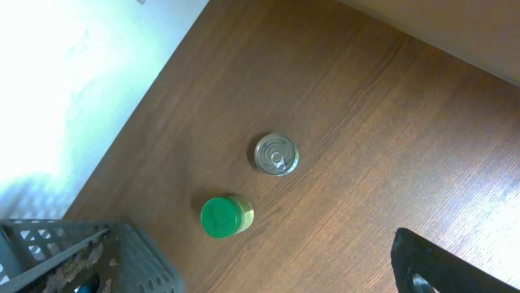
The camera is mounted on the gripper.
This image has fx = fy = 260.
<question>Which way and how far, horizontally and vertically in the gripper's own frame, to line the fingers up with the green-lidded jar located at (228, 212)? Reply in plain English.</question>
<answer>Move the gripper 4.8cm to the left and 20.2cm down.</answer>
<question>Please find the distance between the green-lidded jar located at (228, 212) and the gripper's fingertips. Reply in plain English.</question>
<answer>Distance from the fingertips to the green-lidded jar located at (228, 212): 33.8cm.</answer>
